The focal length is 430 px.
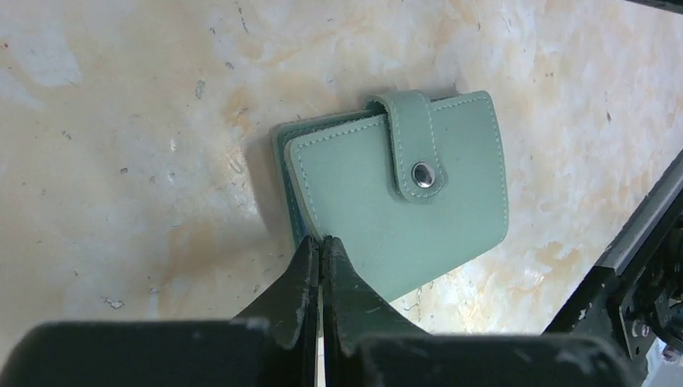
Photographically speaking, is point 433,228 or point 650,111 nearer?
point 433,228

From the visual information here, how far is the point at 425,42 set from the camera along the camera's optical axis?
190mm

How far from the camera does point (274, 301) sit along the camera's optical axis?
0.089 metres

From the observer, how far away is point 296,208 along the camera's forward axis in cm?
15.4

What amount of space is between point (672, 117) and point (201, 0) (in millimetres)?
387

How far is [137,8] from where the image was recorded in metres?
0.121

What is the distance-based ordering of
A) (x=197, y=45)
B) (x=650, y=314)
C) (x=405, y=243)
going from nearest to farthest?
1. (x=197, y=45)
2. (x=405, y=243)
3. (x=650, y=314)

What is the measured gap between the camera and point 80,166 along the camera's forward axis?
116mm

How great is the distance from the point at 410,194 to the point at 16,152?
12.5cm

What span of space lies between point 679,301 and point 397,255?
31.2cm

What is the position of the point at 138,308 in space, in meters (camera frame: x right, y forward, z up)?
(-0.063, 0.129, -0.036)

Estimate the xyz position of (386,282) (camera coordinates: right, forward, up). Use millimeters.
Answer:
(17, 165, -34)

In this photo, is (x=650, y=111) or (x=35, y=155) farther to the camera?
(x=650, y=111)

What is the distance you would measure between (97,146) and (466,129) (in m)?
0.139

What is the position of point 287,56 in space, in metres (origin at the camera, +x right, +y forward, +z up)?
(-0.020, 0.151, 0.049)

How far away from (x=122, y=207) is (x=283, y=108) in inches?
2.49

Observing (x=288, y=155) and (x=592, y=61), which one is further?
(x=592, y=61)

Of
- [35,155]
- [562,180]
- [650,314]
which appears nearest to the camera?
[35,155]

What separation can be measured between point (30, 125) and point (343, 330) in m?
0.100

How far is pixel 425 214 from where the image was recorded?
0.172 meters

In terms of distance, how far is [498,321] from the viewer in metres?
0.241

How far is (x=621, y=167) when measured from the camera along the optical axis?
12.28 inches

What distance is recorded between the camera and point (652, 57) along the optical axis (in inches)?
12.81
